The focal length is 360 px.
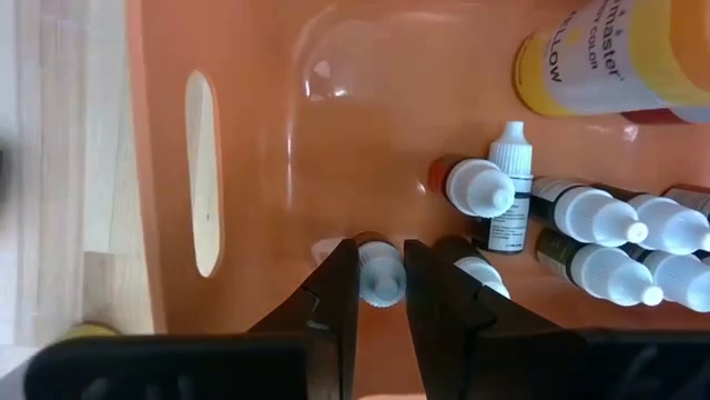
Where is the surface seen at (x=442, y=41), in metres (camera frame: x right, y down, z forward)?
(0.033, -0.059, 0.136)

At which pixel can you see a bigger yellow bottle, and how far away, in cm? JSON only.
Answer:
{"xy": [616, 56], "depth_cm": 8.5}

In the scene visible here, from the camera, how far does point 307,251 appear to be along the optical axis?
0.476 ft

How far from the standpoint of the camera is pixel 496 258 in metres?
0.15

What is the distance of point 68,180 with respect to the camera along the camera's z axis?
0.468 feet

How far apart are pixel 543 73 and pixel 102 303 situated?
0.632 ft

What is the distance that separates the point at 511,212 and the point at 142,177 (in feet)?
0.37

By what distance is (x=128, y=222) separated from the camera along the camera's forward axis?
147 millimetres

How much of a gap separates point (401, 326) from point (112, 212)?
0.12 metres

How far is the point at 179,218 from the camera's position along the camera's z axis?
0.08 metres

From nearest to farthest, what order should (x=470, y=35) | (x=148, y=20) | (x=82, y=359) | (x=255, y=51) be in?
1. (x=82, y=359)
2. (x=148, y=20)
3. (x=255, y=51)
4. (x=470, y=35)

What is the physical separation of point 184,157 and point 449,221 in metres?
0.10

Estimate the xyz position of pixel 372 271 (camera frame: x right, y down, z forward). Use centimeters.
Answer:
(0.5, 2.0, 9.8)

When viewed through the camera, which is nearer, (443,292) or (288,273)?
(443,292)

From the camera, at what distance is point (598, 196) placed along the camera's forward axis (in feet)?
0.37

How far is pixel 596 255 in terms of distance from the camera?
0.388 feet

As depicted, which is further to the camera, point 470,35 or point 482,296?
point 470,35

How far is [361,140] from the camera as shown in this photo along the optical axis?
0.14 m
